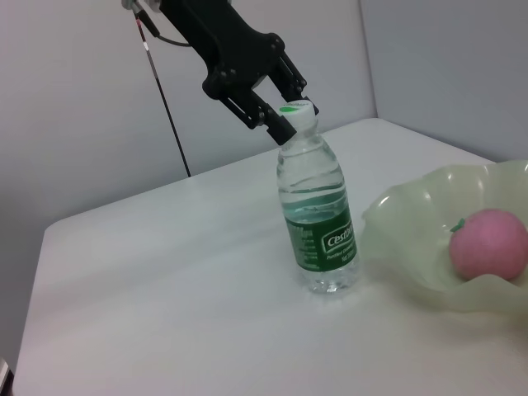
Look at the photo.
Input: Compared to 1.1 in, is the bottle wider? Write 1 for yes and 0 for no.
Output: 1
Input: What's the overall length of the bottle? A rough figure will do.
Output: Around 7 in, longest side.
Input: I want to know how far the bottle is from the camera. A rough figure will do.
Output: It's 17 in away.
